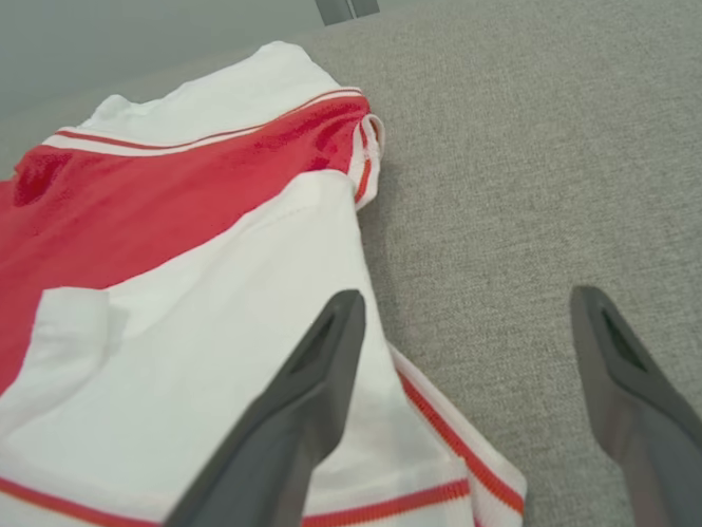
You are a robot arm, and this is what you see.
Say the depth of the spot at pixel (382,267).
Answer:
~18.2 centimetres.
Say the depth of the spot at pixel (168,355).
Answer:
~17.0 centimetres.
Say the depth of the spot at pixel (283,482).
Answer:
~7.0 centimetres.
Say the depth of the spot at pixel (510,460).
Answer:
~12.7 centimetres.
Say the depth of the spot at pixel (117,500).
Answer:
~14.1 centimetres.
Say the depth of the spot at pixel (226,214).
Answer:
~22.2 centimetres.
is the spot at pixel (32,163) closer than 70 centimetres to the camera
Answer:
Yes.
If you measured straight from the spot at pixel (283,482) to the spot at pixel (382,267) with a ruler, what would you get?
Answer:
~11.7 centimetres.
